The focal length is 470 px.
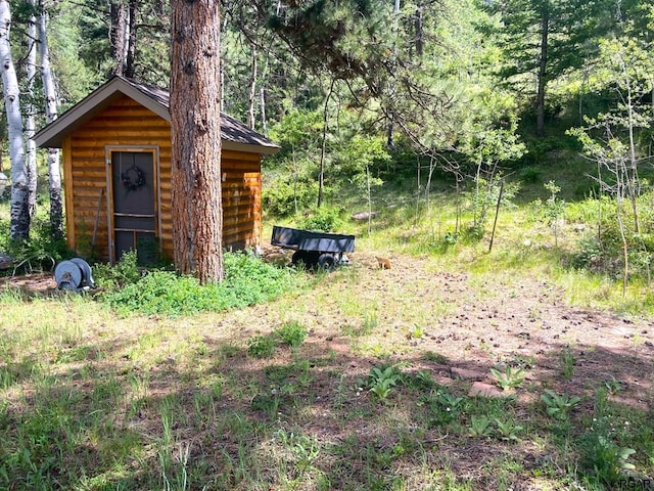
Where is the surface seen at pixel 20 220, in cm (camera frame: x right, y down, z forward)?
(-623, -51, 948)

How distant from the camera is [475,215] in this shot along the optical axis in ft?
35.1

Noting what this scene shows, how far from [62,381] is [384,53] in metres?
6.18

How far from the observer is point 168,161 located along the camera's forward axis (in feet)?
26.6

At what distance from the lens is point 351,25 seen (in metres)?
6.99

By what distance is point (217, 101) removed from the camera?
652 centimetres

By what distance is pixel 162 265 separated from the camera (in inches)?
300

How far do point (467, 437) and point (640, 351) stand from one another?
2.63 meters

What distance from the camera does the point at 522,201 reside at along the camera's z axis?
12.6m

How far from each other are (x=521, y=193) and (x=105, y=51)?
1354 cm

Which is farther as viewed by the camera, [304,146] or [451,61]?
[304,146]

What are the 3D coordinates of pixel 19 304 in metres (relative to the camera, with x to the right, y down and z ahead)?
(-4.03, 0.77, 6.11)

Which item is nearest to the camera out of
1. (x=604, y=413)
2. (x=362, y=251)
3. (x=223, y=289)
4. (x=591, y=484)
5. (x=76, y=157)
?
(x=591, y=484)

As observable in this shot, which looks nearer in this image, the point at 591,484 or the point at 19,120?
the point at 591,484

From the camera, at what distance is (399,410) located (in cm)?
325

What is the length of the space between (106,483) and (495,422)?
2.35 meters

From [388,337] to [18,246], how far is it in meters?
7.69

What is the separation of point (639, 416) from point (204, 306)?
467 cm

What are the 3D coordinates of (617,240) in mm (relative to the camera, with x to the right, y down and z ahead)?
(5232, -83, 8383)

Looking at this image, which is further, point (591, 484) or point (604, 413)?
point (604, 413)

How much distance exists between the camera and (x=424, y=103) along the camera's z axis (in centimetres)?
801

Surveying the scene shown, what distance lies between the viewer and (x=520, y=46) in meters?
15.2

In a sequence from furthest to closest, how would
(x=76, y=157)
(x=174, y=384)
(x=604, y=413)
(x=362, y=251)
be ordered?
(x=362, y=251) > (x=76, y=157) > (x=174, y=384) > (x=604, y=413)
